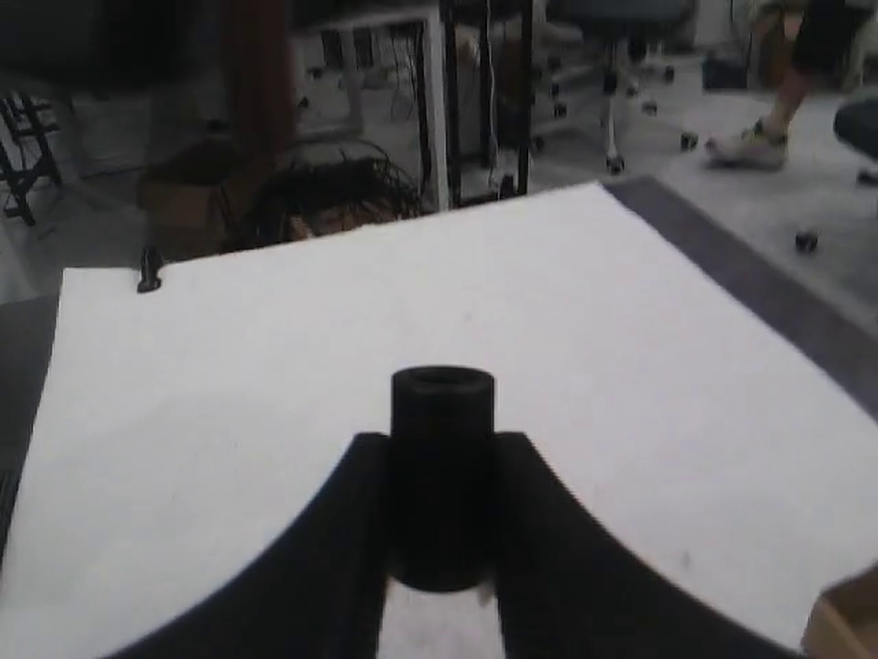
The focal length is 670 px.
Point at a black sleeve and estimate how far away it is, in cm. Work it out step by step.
Position in the image: (442, 455)
Edges: (442, 365), (442, 592)
Apparent span = 592 - 365 = 227 px
True span ≈ 3.6 cm
Distance from the camera = focal length * true span / apparent span = 670 * 3.6 / 227 = 10.6 cm
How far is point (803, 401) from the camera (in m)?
0.510
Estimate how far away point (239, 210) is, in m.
2.045
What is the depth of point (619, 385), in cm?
53.4
